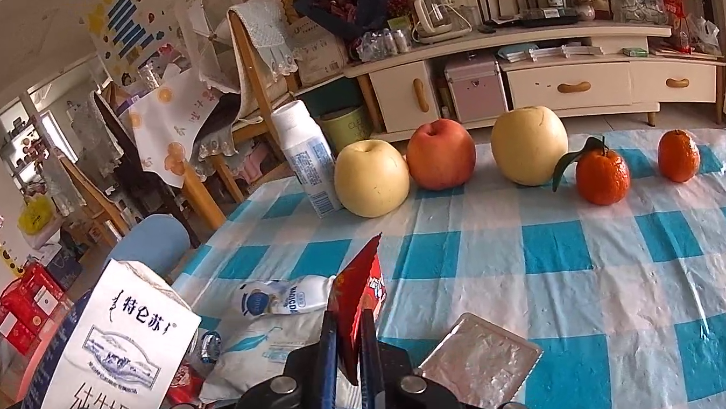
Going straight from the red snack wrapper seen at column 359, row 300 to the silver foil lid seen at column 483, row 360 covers 4 in.
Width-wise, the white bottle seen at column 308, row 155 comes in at 2 in.
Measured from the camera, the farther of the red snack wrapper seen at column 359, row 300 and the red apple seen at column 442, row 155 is the red apple.
